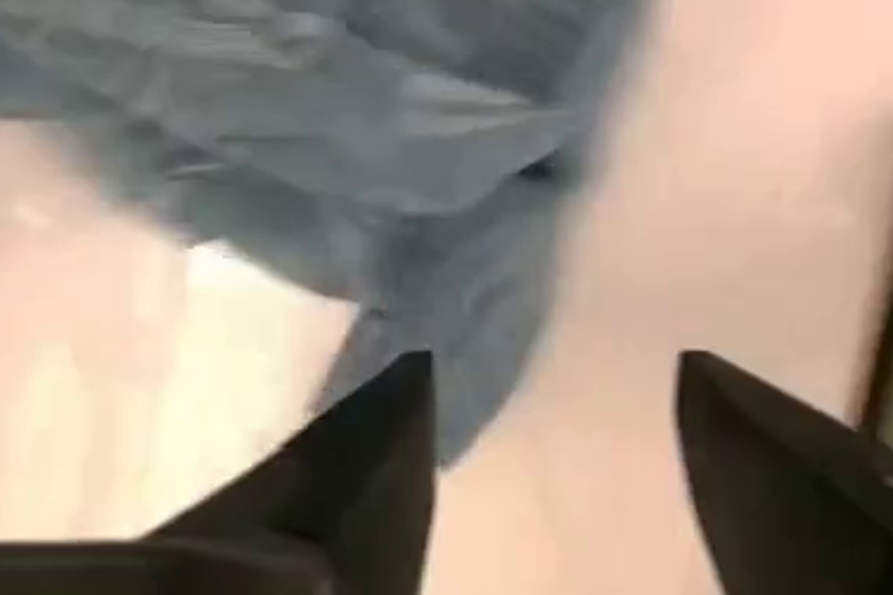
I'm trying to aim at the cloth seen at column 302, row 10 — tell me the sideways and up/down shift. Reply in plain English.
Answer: To point right at the cloth seen at column 302, row 10, I need to shift 97 millimeters left and 41 millimeters up.
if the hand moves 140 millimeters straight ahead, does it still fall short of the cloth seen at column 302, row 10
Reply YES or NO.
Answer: YES
